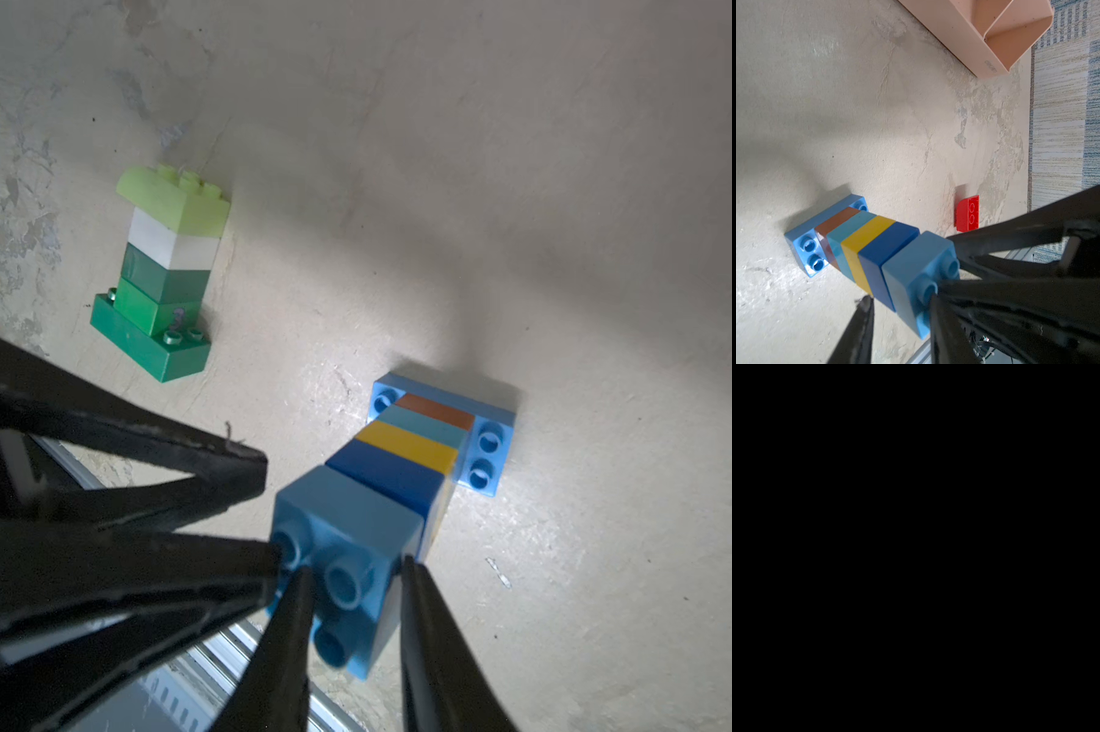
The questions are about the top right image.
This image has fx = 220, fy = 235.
1. Where is the red brick located at (967, 214) left-right relative to the gripper fingers, and how far (centimetres)?
8.7 centimeters right or so.
2. Where is the light blue top brick located at (914, 273) left-right relative to the gripper fingers, and how far (centimetres)?
0.4 centimeters right or so.
3. In the approach direction, what's the distance between the fingertips and the red brick located at (967, 214) (centimetres)?
Around 19.5 centimeters to go.
4. Can you tell how far the light blue top brick located at (914, 273) is from the camera (centimetres)?
Around 9.3 centimeters.
